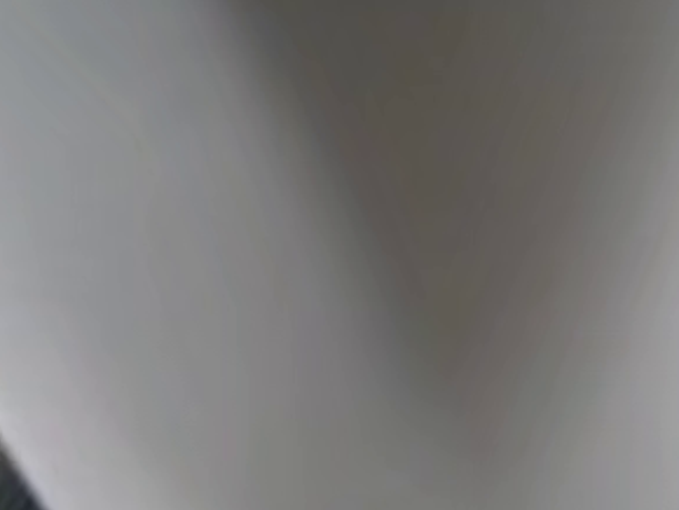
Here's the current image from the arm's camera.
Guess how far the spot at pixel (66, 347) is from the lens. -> Depth: 6 cm.
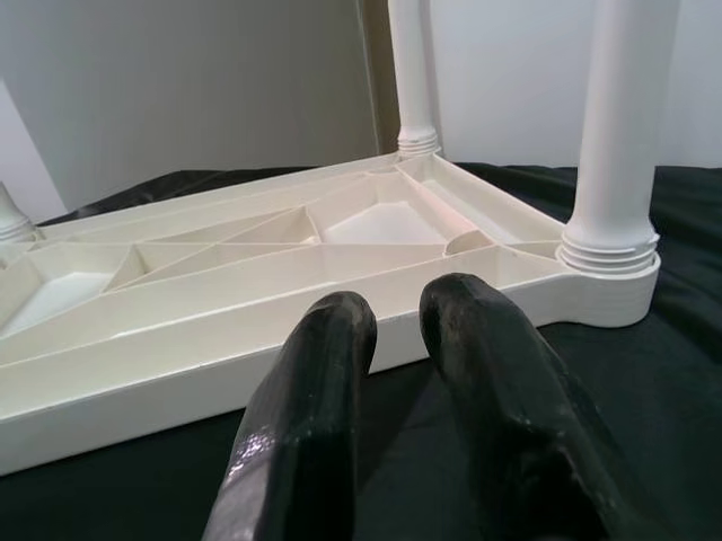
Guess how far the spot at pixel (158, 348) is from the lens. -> Depth: 22 cm.
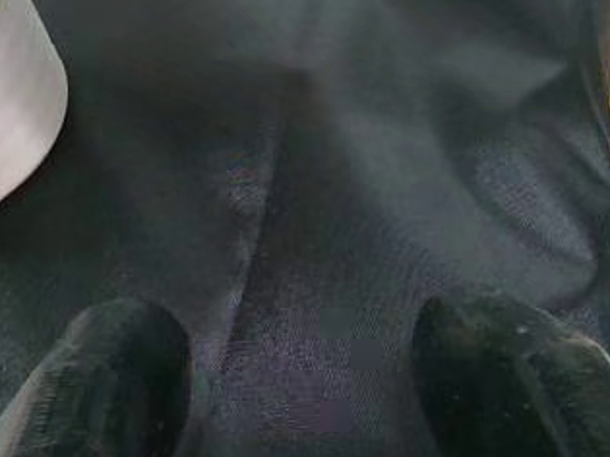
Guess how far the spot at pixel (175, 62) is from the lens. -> Depth: 16 cm.
